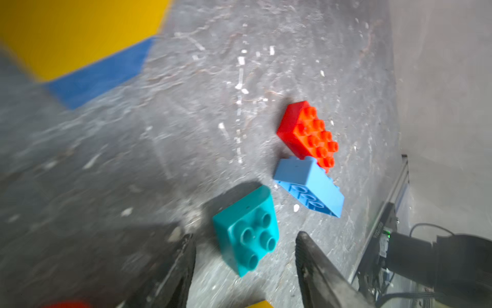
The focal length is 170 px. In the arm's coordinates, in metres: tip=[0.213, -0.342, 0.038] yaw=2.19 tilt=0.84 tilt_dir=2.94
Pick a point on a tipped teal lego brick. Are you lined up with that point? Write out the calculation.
Tipped teal lego brick: at (246, 231)
Going straight down, the gripper lands at: (245, 244)
Offset right in the picture ≈ 0.001 m
Offset up in the picture ≈ 0.005 m
Picture right, in the arm's axes = (cos(yaw), sin(yaw)) = (cos(2.19), sin(2.19)) = (-0.580, 0.814)
Picture up, in the arm's axes = (-sin(yaw), cos(yaw)) = (-0.814, -0.580)
Move = offset right * picture right + offset up * picture up = 0.001 * (-0.580, 0.814) + 0.005 * (-0.814, -0.580) = (-0.005, -0.002) m
Goal = tip + move = (0.213, -0.342) + (-0.005, -0.002) = (0.208, -0.344) m
Length of the move = sqrt((-0.005)^2 + (-0.002)^2) = 0.005 m
Lined up (within 0.02 m)? 0.005 < 0.02, so yes
